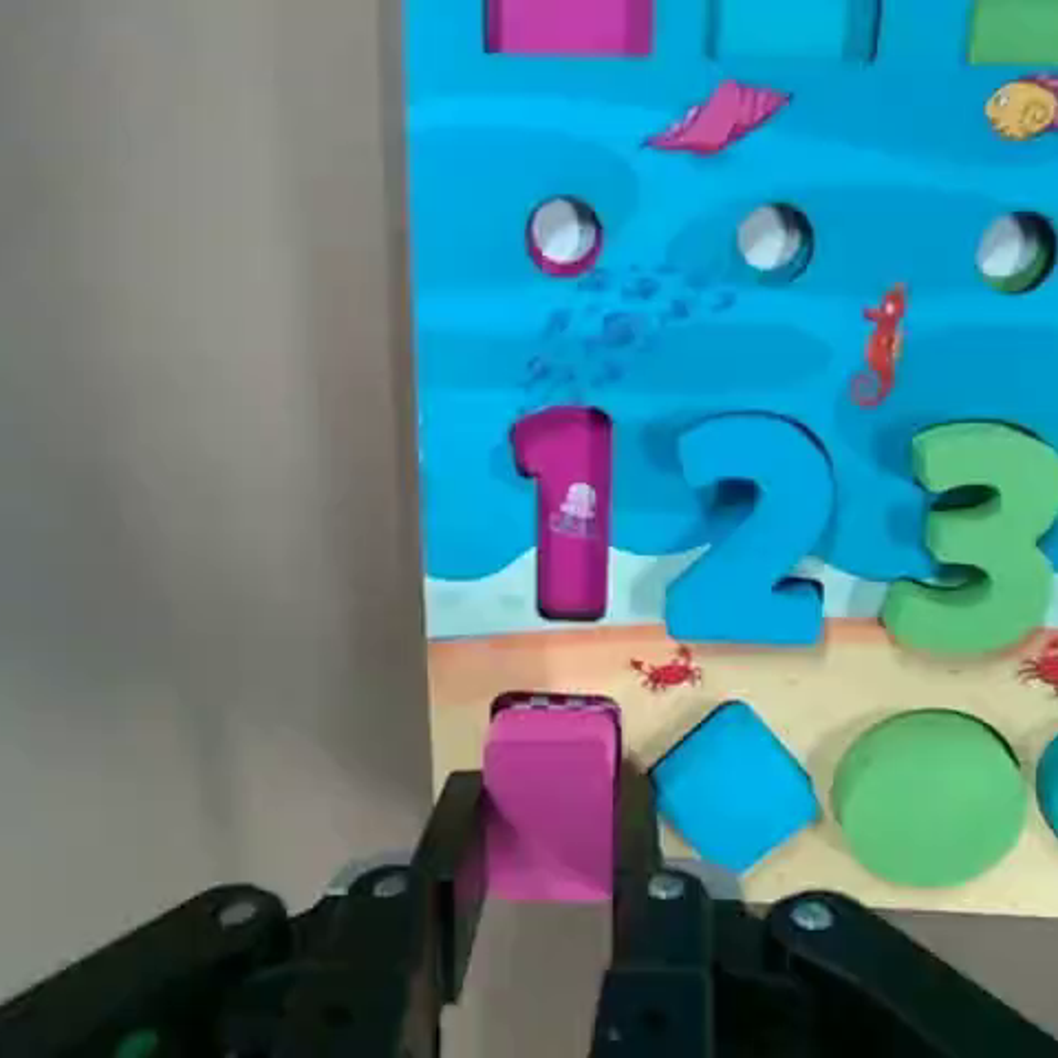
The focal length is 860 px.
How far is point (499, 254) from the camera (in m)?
0.129
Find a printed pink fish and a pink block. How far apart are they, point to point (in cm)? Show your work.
Printed pink fish: pixel (735, 109), depth ~ 12.2 cm
Pink block: pixel (547, 759), depth ~ 14.0 cm
Gap across the image ~ 10.2 cm
Depth gap = 14.0 - 12.2 = 1.8 cm
Total distance = sqrt(gap across the image**2 + depth gap**2) = sqrt(10.2**2 + 1.8**2) = 10.4 cm
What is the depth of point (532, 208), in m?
0.127
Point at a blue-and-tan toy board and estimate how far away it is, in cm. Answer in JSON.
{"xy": [856, 331], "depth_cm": 13.1}
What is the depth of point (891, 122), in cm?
12.2
